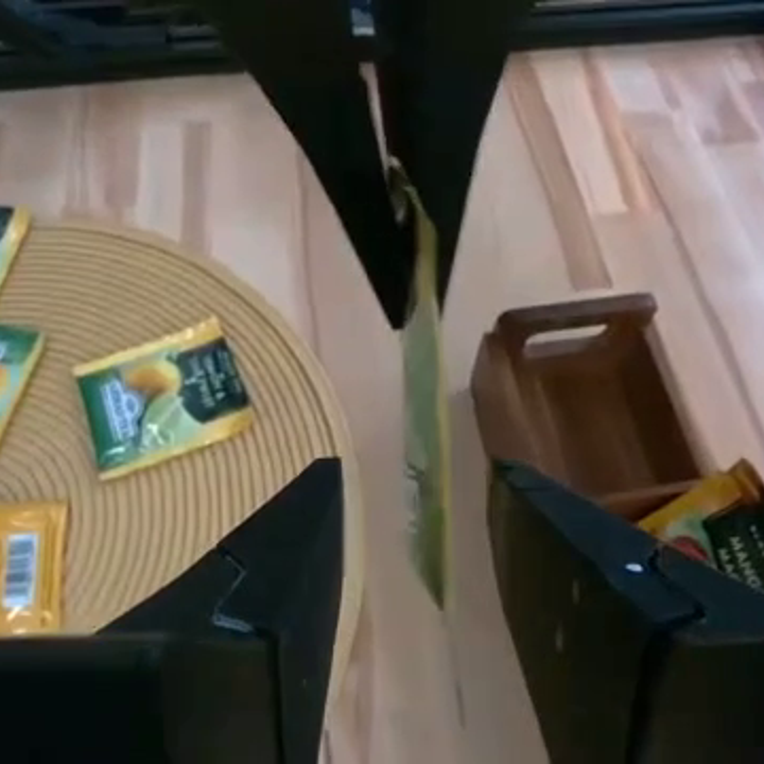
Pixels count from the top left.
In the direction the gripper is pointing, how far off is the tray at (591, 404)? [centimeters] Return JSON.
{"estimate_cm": 21.6}
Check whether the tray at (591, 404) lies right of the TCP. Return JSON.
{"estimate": true}
